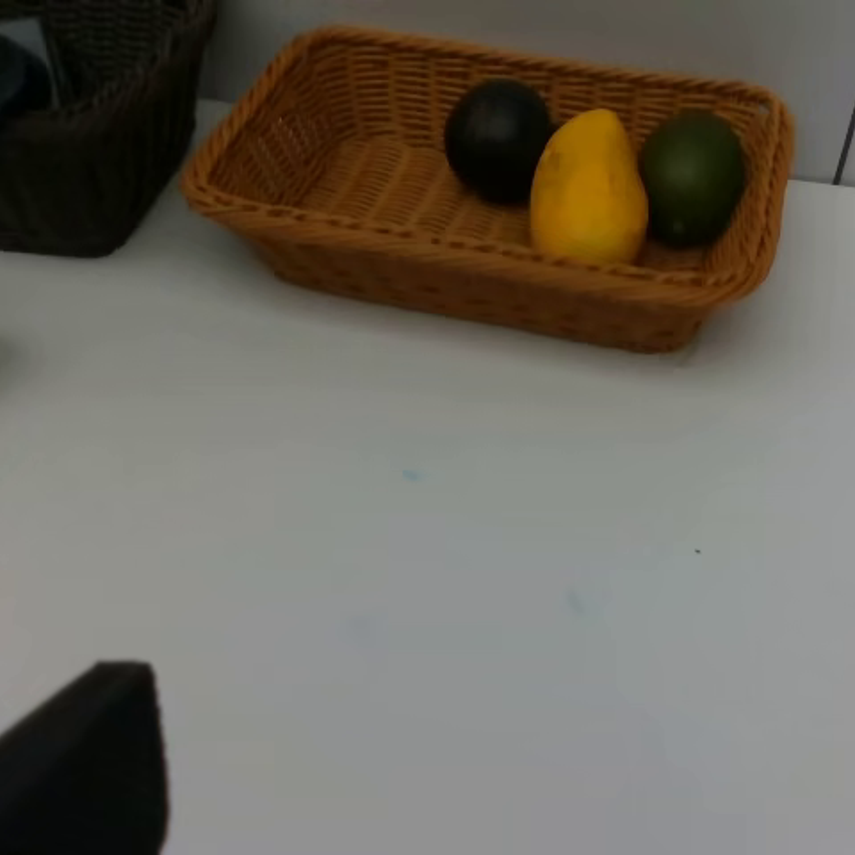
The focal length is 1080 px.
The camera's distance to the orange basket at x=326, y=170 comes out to 663 mm.
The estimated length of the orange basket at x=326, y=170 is 300 mm.
